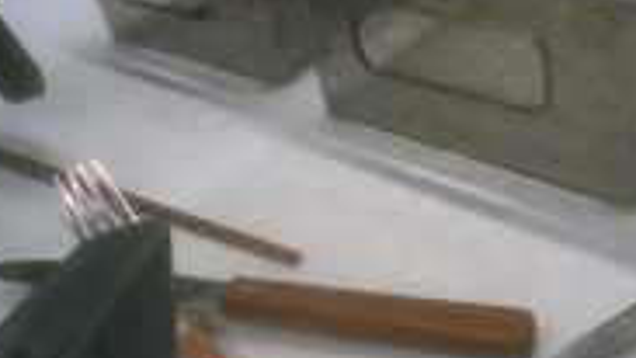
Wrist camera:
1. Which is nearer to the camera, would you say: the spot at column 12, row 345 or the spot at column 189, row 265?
spot at column 12, row 345
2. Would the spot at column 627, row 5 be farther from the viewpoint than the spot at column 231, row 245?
no
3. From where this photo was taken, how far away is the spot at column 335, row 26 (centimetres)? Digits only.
30.2
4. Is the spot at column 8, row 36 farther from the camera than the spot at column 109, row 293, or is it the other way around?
spot at column 8, row 36
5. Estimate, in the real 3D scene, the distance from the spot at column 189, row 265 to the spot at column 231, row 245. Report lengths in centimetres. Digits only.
1.7
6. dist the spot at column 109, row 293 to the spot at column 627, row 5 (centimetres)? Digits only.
18.0
